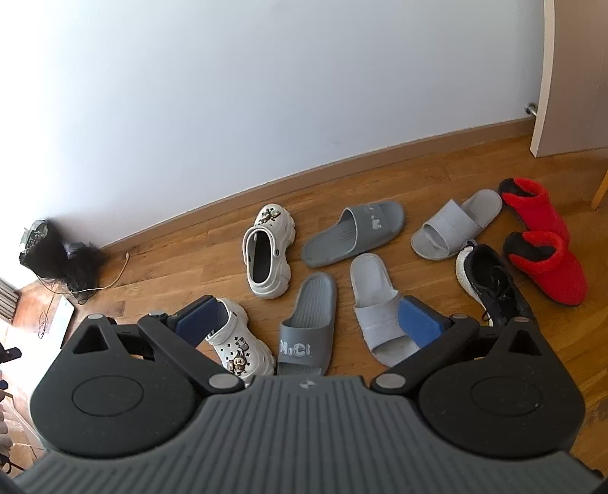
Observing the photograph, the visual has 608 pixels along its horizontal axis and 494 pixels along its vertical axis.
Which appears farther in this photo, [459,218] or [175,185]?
[175,185]

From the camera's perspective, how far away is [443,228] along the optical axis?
1.736 ft

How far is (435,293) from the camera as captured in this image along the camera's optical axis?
0.516 meters

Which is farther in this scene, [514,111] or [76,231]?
[76,231]

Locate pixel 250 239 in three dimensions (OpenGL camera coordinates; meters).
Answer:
(-0.128, -0.019, -0.631)

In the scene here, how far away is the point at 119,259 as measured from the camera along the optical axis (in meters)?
0.945

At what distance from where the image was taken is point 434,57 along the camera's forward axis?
0.493 meters

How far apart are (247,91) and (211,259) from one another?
0.460 m

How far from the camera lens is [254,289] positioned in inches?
23.71

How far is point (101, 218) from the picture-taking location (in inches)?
32.43

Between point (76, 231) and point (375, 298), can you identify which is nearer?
point (375, 298)

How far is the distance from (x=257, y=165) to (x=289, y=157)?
8.9 cm

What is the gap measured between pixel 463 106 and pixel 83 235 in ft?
4.524

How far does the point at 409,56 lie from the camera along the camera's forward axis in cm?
49.7

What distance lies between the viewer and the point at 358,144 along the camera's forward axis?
2.259 ft

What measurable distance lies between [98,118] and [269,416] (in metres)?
0.787

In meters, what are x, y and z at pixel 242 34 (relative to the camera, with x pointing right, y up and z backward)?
(-0.128, 0.384, -0.449)

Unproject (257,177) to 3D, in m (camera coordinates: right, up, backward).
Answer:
(-0.136, 0.147, -0.754)

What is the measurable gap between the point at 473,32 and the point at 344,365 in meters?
0.756

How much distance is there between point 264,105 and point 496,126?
621 millimetres

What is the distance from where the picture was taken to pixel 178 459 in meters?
0.031
